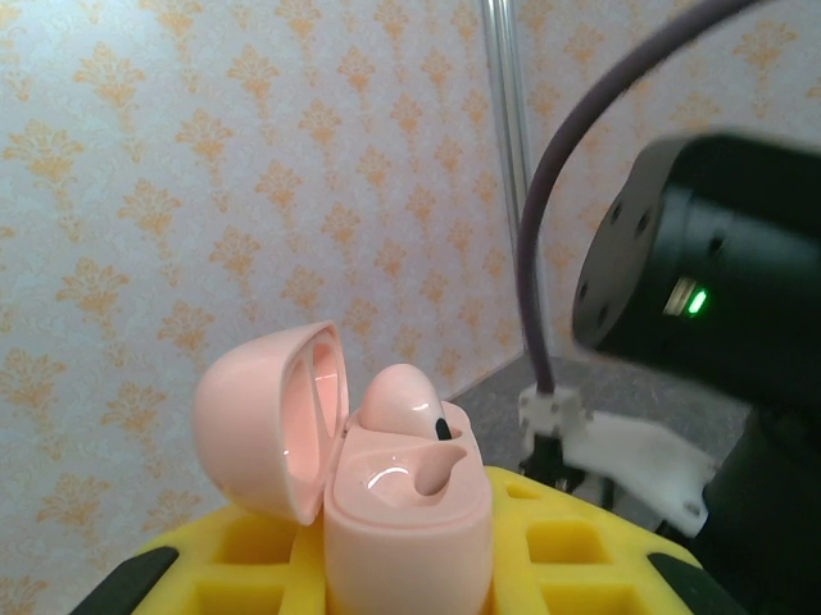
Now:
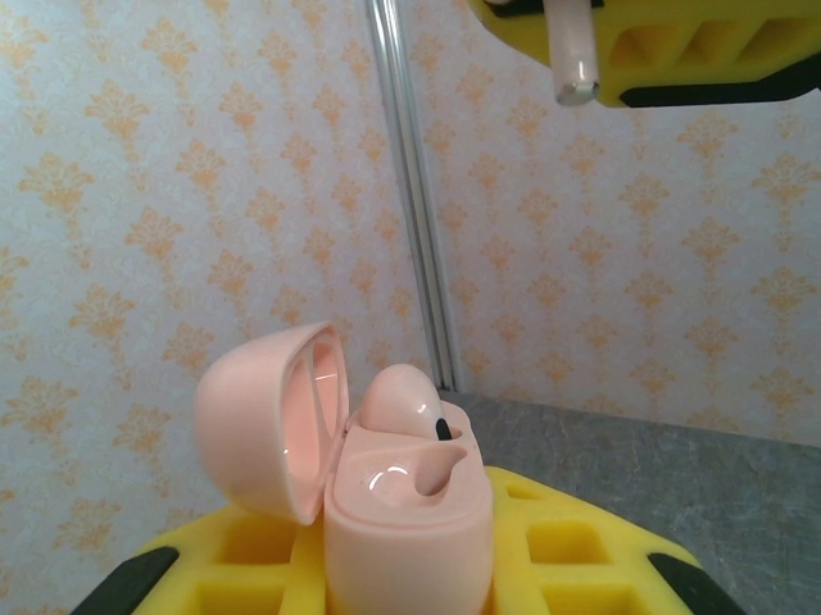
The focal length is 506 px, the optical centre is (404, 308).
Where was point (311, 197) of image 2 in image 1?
[415, 157]
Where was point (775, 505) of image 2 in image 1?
out of view
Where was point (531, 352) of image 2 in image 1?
hidden
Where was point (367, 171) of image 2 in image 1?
[469, 133]
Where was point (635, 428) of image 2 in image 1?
hidden
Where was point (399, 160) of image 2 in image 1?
[501, 123]
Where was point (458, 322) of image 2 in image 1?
[551, 286]
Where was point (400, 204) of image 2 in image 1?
[500, 167]
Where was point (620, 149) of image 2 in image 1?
[738, 107]
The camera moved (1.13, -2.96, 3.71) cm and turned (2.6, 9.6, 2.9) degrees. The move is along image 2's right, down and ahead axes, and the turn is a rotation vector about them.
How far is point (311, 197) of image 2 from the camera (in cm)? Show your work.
Same point in image 1: (415, 157)
Lens distortion: small
With the camera's turn undone = (415, 157) rotated by (-2.6, -9.6, -2.9) degrees = (323, 182)
Shift in y = 182 - 197 = -15 px
Pixels from centre = 182 - 308 = -126 px
Depth = (focal length * move down - pixels from centre * move ahead) / shift = (506 * (-2.96) - (-126) * 3.71) / (-15) = (-1497.76 - (-467.46)) / (-15) = -1030.3 / (-15) = 68.7 cm
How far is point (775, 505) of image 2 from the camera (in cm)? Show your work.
Same point in image 1: out of view, so can't triangulate
Estimated depth ~ 47.1 cm
